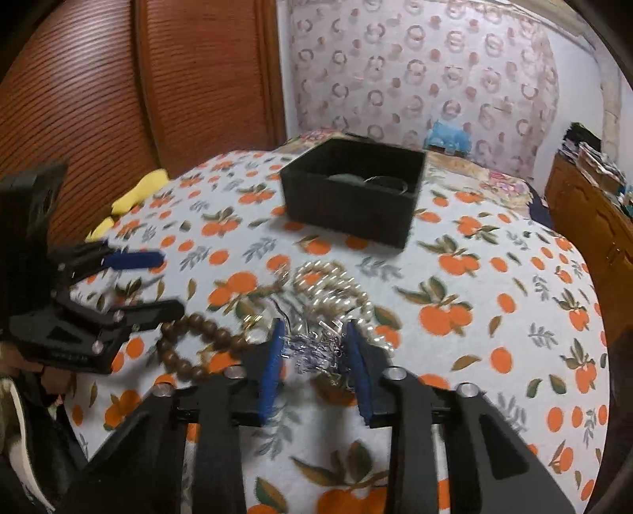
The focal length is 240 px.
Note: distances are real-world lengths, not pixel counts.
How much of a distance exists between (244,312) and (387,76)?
2126 mm

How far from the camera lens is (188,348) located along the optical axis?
0.16 metres

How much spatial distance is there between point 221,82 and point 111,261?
1.09m

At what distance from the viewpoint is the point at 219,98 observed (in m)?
0.85

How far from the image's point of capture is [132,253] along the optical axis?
17.6 centimetres

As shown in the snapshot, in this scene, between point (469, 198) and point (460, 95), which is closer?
point (469, 198)

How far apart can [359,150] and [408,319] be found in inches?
8.79

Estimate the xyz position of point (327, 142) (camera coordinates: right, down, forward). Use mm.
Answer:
(16, -160, 284)

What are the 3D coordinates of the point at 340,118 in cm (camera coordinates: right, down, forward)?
(22.3, -134.6, 190.5)

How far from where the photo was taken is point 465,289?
178 millimetres

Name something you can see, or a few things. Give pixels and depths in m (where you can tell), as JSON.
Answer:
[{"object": "silver hair comb", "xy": [317, 348], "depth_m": 0.131}, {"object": "bangle", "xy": [380, 182]}, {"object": "small gold ring", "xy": [251, 320]}, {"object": "black box", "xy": [348, 214], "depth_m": 0.216}, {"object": "pearl necklace", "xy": [328, 277]}, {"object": "brown bead bracelet", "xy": [206, 328]}]

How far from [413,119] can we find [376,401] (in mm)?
2155

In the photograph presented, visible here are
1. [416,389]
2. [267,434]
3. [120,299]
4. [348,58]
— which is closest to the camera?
[416,389]

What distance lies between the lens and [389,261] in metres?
0.21

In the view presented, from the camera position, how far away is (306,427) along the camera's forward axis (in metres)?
0.12

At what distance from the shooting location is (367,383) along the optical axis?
7.6 centimetres

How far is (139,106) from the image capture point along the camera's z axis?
56.7 centimetres

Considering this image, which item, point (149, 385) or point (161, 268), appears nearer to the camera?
point (149, 385)
